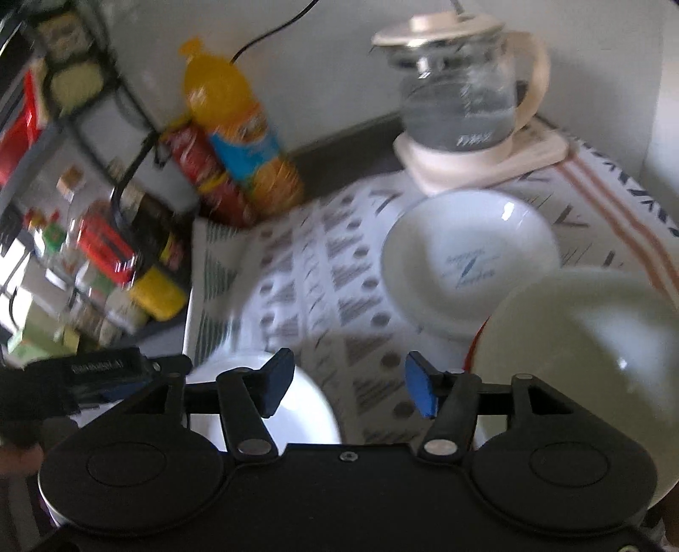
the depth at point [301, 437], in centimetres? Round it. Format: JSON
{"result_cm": 25}

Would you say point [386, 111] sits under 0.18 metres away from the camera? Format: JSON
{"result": false}

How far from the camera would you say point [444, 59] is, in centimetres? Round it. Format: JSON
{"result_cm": 24}

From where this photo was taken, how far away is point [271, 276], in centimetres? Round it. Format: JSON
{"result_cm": 37}

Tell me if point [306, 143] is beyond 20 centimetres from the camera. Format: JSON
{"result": true}

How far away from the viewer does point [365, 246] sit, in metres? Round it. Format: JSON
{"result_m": 0.35}

